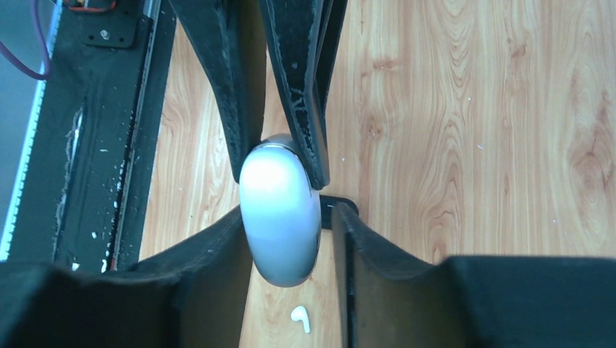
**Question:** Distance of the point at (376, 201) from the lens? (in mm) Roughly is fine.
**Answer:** 383 mm

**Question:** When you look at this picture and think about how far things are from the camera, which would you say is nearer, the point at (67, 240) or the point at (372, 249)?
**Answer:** The point at (372, 249)

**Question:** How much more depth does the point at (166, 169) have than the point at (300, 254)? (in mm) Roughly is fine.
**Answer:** 285 mm

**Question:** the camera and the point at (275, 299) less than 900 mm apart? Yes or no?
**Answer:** Yes

